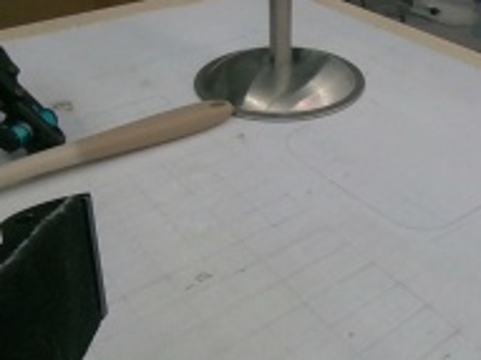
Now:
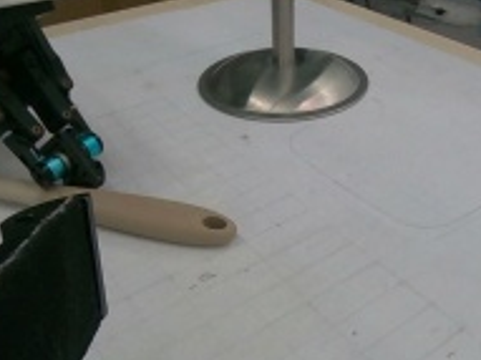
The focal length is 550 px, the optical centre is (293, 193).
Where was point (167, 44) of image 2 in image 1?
[163, 41]
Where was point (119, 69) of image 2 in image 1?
[115, 66]
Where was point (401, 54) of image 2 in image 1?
[397, 54]
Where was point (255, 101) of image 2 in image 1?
[251, 101]
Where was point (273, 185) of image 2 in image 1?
[269, 185]
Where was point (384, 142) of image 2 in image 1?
[380, 143]
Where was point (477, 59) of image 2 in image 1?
[472, 60]
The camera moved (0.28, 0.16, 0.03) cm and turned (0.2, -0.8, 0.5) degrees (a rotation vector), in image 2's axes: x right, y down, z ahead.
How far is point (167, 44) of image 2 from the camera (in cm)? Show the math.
In image 1: (163, 41)
Lens distortion: small
Corrected for the turn = (163, 41) rotated by (-0.2, 0.8, -0.5) degrees = (170, 45)
Parallax in x = 170 − 167 = 3 px, too small to triangulate
Estimated depth ≈ 57.2 cm
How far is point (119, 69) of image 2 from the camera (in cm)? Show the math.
In image 1: (115, 66)
Lens distortion: small
Corrected for the turn = (115, 66) rotated by (-0.2, 0.8, -0.5) degrees = (122, 70)
Parallax in x = 122 − 119 = 3 px, too small to triangulate
Estimated depth ≈ 51.5 cm
